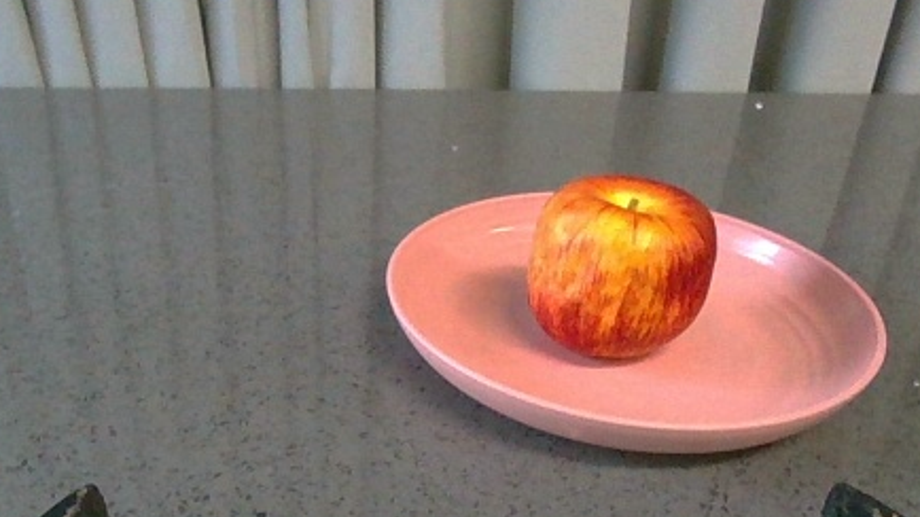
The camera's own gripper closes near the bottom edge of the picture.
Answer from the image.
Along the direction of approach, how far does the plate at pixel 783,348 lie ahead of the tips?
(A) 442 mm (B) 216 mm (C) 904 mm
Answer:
(B) 216 mm
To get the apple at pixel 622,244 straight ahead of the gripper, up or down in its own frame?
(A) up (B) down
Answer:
(B) down
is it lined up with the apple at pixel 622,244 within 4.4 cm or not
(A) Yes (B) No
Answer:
(B) No
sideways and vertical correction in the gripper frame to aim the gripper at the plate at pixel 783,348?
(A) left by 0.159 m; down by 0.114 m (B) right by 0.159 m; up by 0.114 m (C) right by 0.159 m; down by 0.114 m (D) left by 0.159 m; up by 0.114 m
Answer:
(C) right by 0.159 m; down by 0.114 m
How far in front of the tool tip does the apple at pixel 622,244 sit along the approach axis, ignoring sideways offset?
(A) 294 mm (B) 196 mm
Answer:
(B) 196 mm
